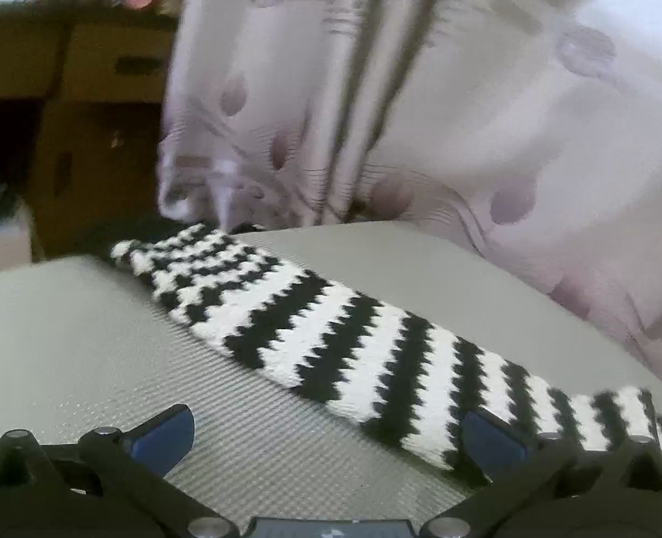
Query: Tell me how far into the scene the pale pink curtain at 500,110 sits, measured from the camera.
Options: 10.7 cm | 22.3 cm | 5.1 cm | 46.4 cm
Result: 46.4 cm
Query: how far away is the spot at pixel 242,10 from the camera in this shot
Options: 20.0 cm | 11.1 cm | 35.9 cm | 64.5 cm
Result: 64.5 cm
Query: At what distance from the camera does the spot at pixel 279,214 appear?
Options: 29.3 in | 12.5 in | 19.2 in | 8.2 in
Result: 29.3 in
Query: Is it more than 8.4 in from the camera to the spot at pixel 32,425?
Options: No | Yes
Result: No
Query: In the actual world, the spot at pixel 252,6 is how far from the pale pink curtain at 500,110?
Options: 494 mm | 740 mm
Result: 494 mm
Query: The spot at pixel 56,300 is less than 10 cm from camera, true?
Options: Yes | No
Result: No
